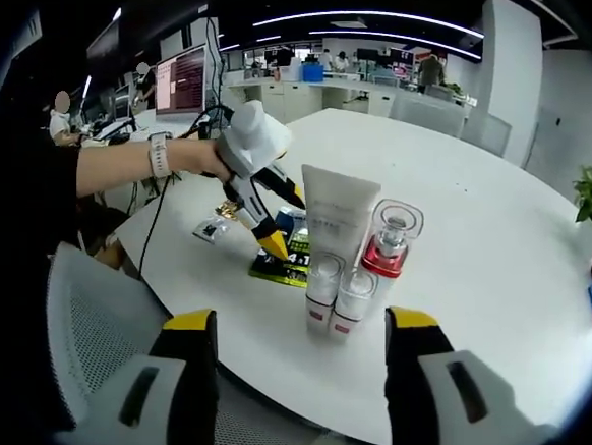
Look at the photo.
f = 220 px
3D distance between the spot at (232, 264) and the spot at (343, 358): 21.1 cm
distance from the spot at (271, 313) to the spot at (468, 326): 28.2 cm
relative depth the spot at (468, 326) wrt the spot at (392, 211): 5.5 cm
the spot at (232, 264) z distance from camera: 32.0 cm
the spot at (262, 50) distance from lens: 433.1 cm
excess range of the spot at (271, 313) relative to the spot at (343, 358): 5.1 cm
